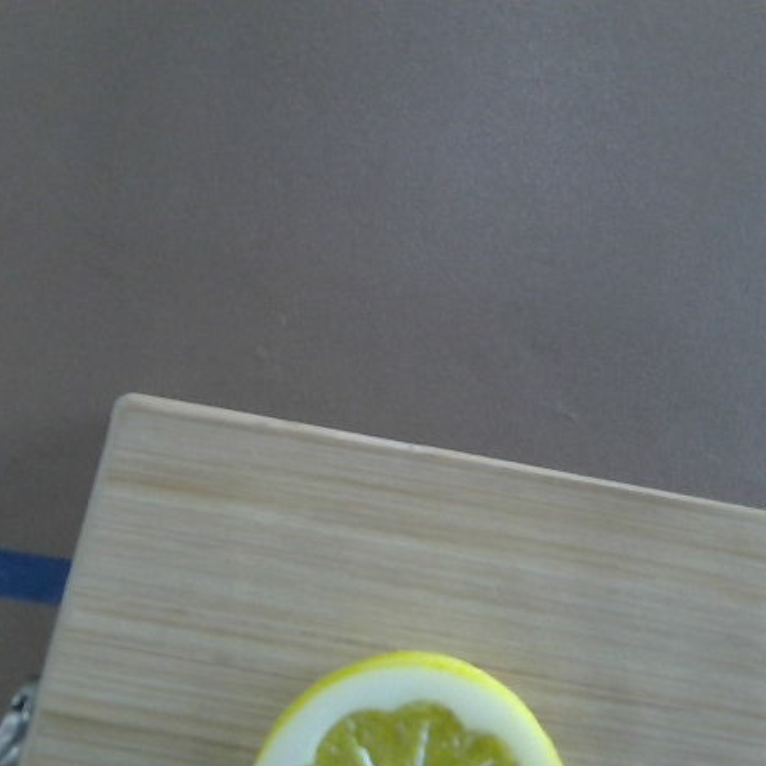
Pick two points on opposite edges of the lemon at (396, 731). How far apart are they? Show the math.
True size ≈ 4.8 cm
Edge pixels: (271, 731), (545, 731)
Size in pixels = 545 − 271 = 274 px
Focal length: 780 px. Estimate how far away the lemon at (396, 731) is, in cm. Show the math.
Distance from the camera = focal length × true size / size in pixels = 780 × 4.8 / 274 = 13.7 cm
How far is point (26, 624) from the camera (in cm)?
17.3
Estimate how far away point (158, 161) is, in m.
0.199
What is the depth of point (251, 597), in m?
0.158
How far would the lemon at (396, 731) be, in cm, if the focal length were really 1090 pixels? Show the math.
Distance from the camera = focal length × true size / size in pixels = 1090 × 4.8 / 274 = 19.1 cm
